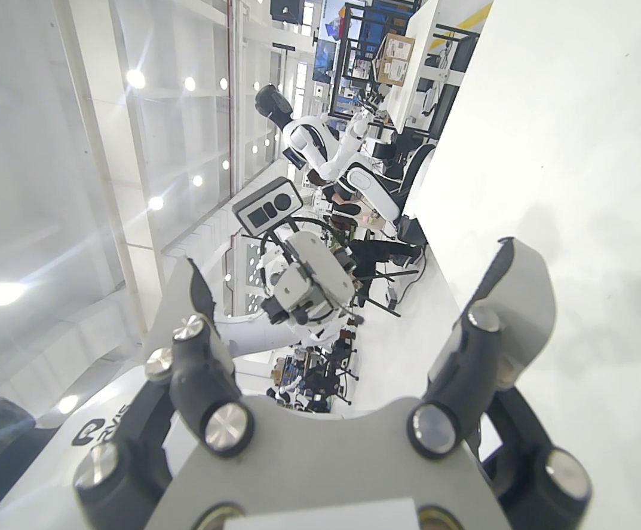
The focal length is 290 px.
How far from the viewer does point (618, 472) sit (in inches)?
5.89

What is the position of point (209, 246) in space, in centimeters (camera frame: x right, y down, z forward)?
(-225.1, -43.4, 580.1)

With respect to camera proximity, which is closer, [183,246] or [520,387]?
[520,387]

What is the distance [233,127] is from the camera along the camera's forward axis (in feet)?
18.876

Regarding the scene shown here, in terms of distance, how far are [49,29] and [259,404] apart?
15.982 ft

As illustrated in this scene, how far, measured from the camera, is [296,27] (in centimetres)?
517.2

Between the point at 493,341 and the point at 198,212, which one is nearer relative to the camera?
the point at 493,341

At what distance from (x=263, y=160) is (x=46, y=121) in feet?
12.464

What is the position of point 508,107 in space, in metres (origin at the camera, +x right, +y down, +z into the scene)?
(0.244, -0.203, 0.312)

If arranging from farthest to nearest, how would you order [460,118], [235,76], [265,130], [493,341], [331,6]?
[265,130] > [235,76] > [331,6] > [460,118] > [493,341]

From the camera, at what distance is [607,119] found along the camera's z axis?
0.182 m

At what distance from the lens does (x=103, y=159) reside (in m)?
3.787

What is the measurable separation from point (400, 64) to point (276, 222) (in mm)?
1641

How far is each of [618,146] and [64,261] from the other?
5211 millimetres

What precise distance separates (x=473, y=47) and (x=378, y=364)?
10.573 feet

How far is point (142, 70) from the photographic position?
3846 mm

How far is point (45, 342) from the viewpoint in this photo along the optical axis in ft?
12.730

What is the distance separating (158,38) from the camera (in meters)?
3.921

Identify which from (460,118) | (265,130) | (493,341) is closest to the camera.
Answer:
(493,341)

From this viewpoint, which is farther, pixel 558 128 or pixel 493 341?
pixel 558 128

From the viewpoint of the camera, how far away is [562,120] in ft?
0.736

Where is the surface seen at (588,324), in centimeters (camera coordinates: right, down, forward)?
(19.2, 4.2, 18.0)

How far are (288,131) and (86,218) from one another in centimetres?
380.4
